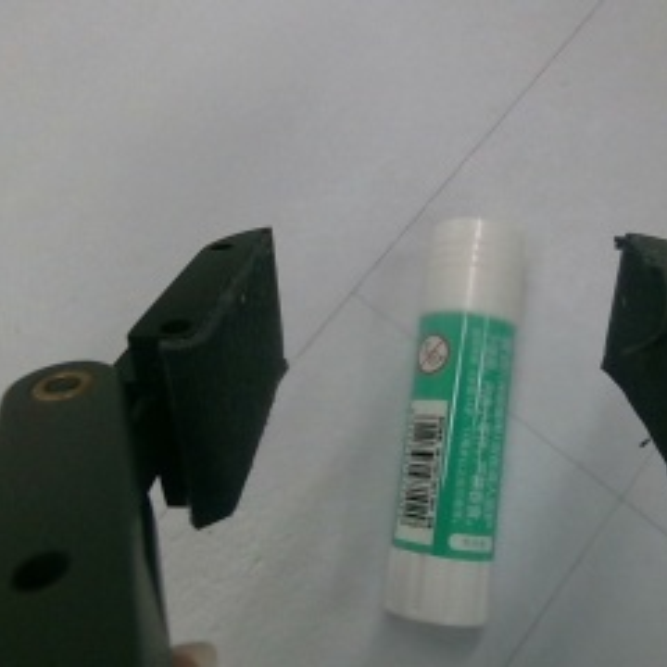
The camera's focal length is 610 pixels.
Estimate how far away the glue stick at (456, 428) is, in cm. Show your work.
Actual size ~ 9.4 cm
Edge pixels: (433, 621), (482, 221)
Apparent size = sqrt((482 - 433)**2 + (621 - 221)**2) = 403 px
Depth = focal length * actual size / apparent size = 610 * 9.4 / 403 = 14.2 cm
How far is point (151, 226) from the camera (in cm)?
18.0
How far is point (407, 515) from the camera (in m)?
0.14
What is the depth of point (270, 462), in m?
0.16
